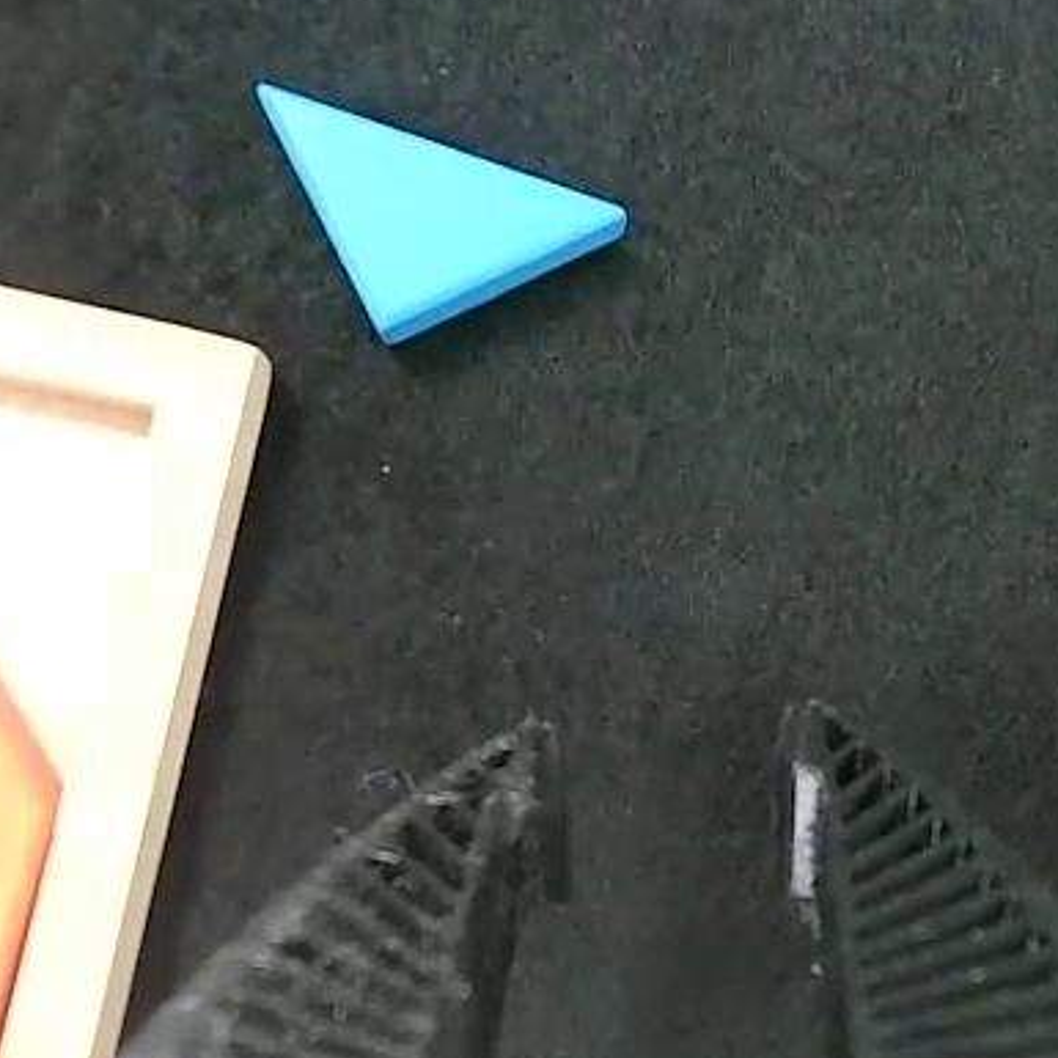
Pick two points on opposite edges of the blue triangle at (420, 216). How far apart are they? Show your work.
Physical size: about 2.5 cm
Edges: (379, 336), (445, 147)
Size in pixels = sqrt((445 - 379)^2 + (336 - 147)^2) = 200 px
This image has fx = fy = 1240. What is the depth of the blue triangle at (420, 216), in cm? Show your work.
Distance = focal length * physical size / size in pixels = 1240 * 2.5 / 200 = 15.5 cm
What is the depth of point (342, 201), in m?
0.153
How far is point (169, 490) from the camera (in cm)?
15.1
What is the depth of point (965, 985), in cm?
9.4
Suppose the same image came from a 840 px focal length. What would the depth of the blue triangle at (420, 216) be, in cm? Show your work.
Distance = focal length * physical size / size in pixels = 840 * 2.5 / 200 = 10.5 cm
